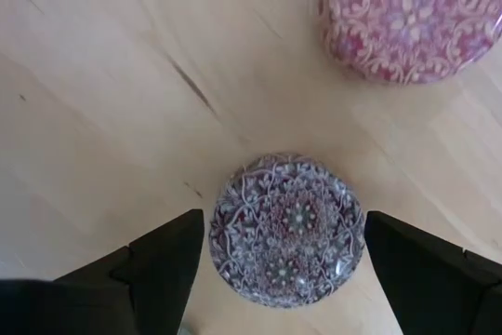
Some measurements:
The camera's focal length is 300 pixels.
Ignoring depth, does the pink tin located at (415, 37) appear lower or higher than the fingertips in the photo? higher
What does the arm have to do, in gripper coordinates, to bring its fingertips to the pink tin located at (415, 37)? right by 1.8 inches; up by 2.5 inches; forward by 0.6 inches
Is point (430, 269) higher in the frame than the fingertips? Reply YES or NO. NO
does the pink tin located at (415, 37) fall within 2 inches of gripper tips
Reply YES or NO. NO
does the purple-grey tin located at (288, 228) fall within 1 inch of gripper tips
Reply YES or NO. YES
